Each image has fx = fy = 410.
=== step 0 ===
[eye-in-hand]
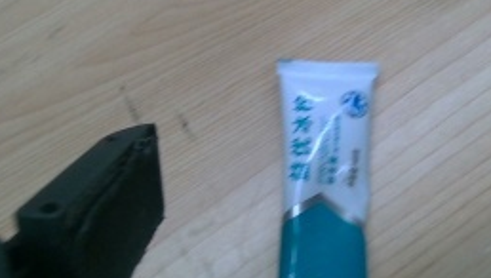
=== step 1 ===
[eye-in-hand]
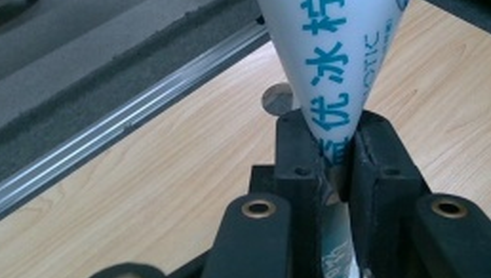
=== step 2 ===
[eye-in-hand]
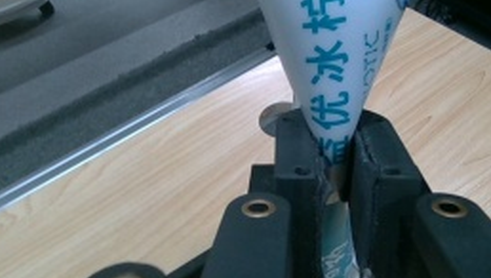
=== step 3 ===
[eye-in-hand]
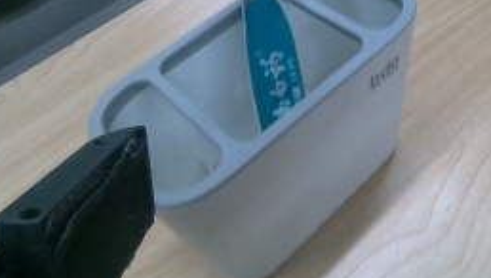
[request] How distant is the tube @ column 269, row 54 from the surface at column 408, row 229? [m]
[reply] 0.131 m
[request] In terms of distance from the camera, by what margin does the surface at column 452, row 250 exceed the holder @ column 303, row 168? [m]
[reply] 0.037 m
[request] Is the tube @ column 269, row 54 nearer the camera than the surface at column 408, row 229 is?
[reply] yes
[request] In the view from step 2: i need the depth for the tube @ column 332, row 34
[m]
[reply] 0.068 m
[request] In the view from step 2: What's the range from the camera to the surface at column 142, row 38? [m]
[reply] 1.556 m
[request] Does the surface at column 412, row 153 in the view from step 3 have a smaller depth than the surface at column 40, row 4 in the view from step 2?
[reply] yes
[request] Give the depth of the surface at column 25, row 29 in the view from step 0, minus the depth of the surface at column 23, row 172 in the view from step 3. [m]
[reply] -0.081 m
